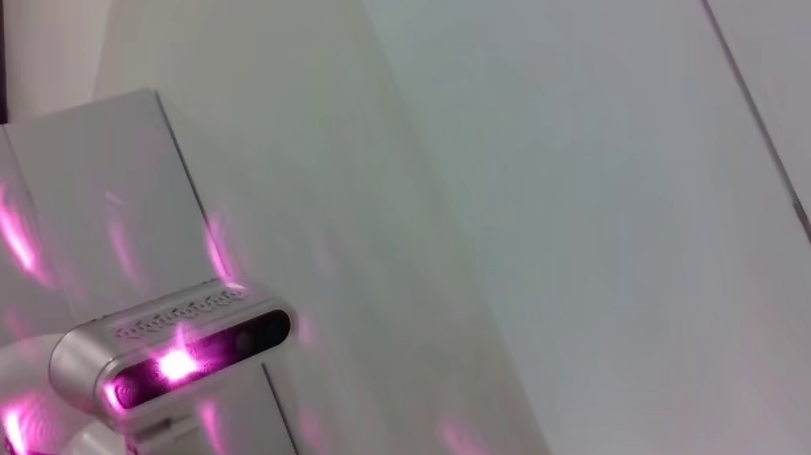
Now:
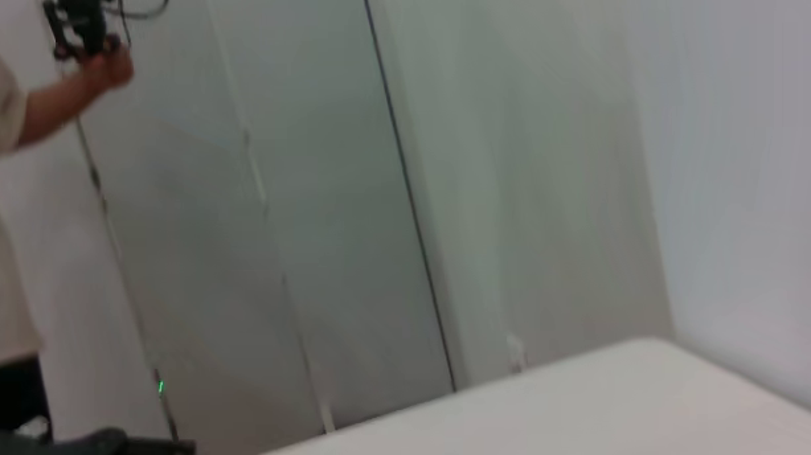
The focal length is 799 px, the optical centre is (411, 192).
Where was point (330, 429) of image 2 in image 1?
out of view
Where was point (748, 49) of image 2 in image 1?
[550, 225]
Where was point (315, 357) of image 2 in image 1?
out of view
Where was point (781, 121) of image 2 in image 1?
[590, 275]
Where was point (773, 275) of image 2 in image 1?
[628, 412]
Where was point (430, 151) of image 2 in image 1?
[316, 411]
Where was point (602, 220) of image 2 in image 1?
[487, 424]
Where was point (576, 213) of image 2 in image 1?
[463, 426]
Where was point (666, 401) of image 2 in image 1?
out of view
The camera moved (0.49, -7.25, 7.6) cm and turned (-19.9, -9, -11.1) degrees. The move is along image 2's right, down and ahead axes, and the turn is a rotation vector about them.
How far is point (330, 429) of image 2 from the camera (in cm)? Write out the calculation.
In image 1: out of view, so can't triangulate
Depth by eye: about 190.7 cm
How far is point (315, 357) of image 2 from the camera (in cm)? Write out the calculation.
In image 1: out of view, so can't triangulate
Depth by eye: about 188.5 cm
